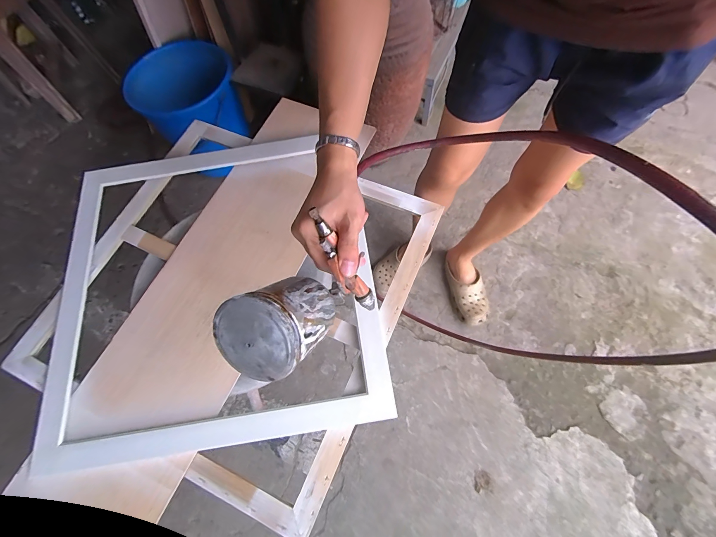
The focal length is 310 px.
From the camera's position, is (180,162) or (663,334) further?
(663,334)

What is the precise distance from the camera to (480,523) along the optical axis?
0.81m

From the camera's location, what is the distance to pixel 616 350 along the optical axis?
0.95 meters

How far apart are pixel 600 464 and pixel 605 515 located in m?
0.12

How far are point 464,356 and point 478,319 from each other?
0.12 metres

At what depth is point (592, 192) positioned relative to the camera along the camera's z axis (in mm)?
1191

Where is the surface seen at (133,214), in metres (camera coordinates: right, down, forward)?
(-0.472, -0.114, 0.657)

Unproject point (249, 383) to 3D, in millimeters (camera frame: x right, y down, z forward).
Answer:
(-188, 199, 541)

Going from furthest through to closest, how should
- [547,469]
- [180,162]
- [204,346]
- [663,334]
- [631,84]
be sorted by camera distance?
1. [663,334]
2. [547,469]
3. [180,162]
4. [204,346]
5. [631,84]

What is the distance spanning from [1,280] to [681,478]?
7.329ft

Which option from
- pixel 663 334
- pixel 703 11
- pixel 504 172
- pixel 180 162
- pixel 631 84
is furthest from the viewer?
pixel 504 172

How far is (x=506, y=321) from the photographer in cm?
100.1

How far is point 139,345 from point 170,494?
24.1 centimetres

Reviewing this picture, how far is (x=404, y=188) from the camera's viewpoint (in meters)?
1.27

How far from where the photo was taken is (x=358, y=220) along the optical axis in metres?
0.33

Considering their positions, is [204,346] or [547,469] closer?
[204,346]

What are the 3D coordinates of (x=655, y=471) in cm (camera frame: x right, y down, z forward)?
(79.2, 54.2, 83.2)

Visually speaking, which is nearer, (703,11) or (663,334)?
(703,11)

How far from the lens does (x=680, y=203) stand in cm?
23.3

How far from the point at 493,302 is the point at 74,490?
1.07m

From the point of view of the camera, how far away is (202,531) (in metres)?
0.84

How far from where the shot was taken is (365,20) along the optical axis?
33.1 cm

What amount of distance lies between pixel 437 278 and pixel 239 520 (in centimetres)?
90.6
